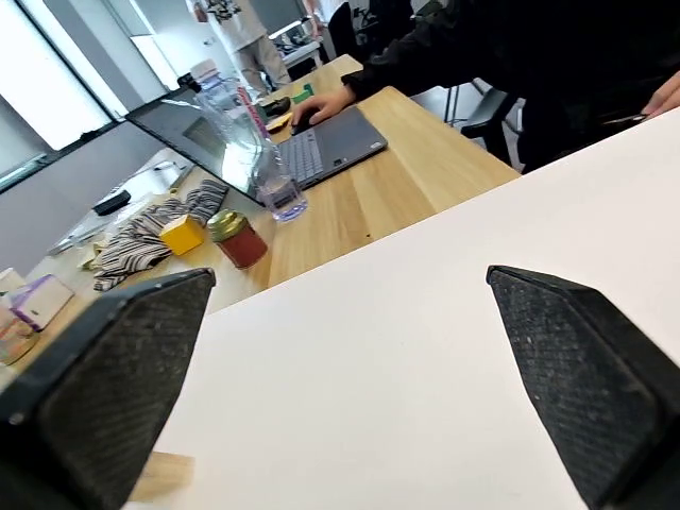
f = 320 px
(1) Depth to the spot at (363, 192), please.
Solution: Looks like 18.0 inches.
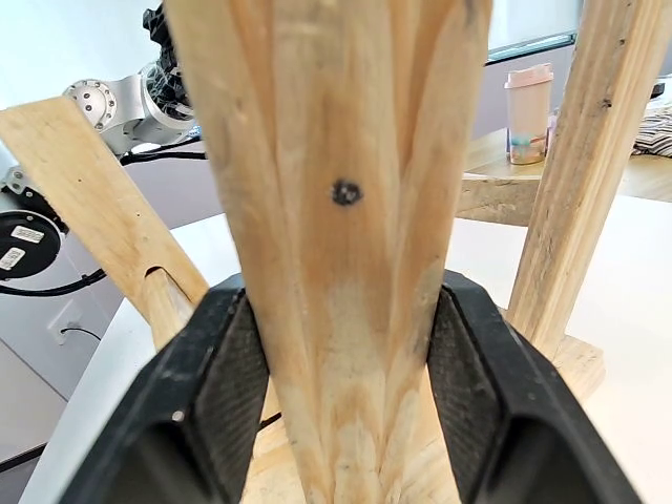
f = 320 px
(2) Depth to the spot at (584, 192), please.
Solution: Looks like 4.4 inches.
